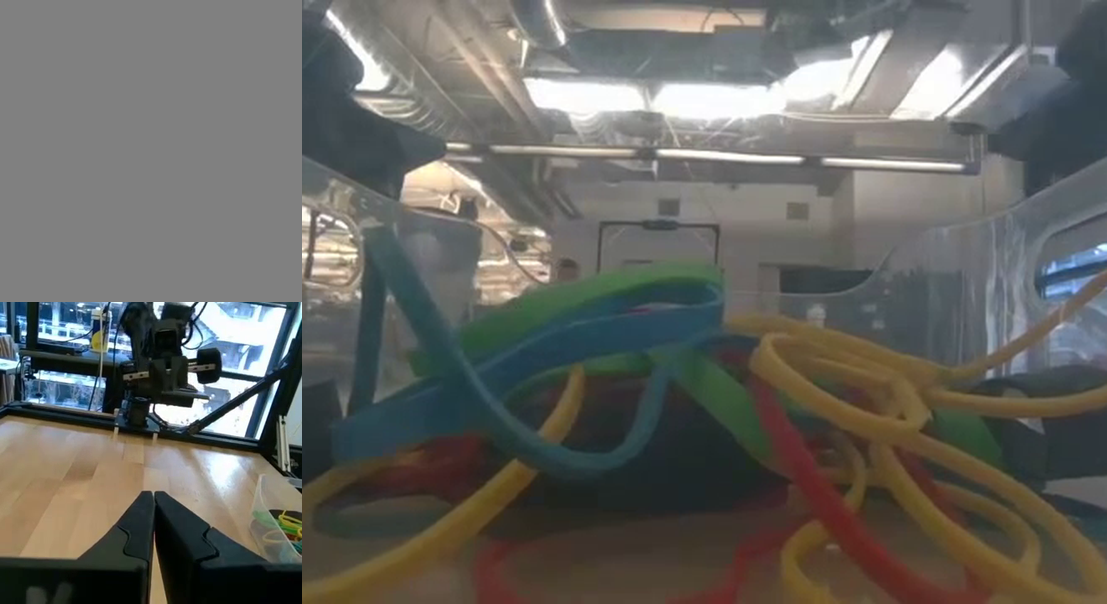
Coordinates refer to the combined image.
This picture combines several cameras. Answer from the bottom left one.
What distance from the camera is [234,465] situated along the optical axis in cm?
66.8

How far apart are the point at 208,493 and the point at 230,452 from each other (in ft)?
0.905

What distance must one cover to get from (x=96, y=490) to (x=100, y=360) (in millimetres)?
617

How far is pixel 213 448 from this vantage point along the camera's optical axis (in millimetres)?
764

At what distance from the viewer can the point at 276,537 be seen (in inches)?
13.88

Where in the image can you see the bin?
(270, 499)

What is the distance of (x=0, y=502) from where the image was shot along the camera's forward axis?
0.360 m

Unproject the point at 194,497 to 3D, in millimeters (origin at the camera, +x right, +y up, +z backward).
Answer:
(74, -77, -486)

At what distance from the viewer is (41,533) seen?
0.324 meters

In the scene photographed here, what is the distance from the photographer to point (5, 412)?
70.0 cm

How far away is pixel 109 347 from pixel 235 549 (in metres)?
1.096

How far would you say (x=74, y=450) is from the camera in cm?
57.2

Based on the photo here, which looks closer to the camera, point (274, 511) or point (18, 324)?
point (274, 511)

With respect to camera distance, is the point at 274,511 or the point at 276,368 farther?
the point at 276,368

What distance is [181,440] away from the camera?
770 millimetres

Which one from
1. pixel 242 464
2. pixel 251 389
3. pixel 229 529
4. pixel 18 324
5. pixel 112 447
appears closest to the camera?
pixel 229 529

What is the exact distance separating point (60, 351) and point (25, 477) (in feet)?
2.229

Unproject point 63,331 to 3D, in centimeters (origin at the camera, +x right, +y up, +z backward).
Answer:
(-97.5, 134.7, -293.3)
